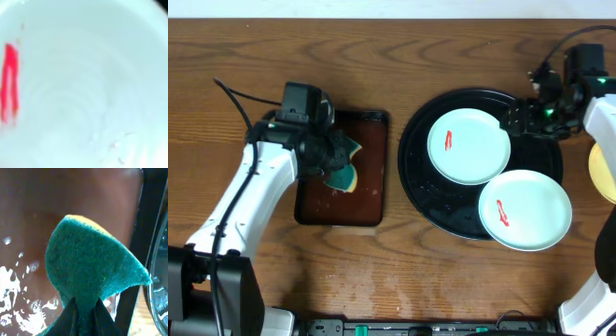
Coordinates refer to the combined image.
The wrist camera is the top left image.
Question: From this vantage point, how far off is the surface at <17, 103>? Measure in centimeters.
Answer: 22.8 centimeters

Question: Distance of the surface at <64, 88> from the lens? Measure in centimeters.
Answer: 21.0 centimeters

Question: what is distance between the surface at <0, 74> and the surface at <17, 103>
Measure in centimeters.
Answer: 2.1 centimeters

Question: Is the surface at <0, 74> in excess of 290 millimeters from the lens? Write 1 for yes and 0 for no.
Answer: 0

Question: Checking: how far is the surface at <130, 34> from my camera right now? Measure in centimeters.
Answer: 18.4 centimeters

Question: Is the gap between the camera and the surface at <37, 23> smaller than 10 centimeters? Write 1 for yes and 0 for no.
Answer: 0

